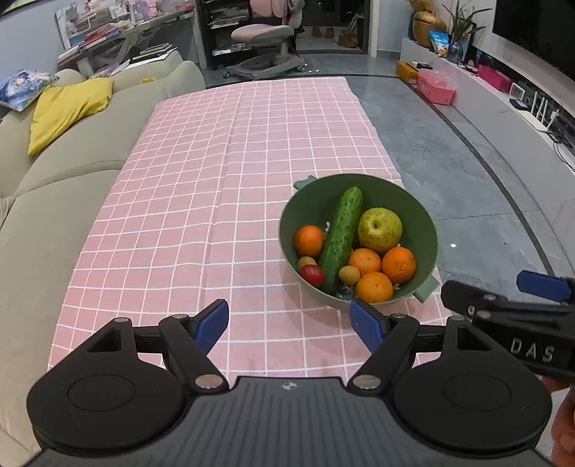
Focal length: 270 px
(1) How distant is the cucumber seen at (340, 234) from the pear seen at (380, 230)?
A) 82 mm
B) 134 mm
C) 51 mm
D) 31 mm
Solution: C
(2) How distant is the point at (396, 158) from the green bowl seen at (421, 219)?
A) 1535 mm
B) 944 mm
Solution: B
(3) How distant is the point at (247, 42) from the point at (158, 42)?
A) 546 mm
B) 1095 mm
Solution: B
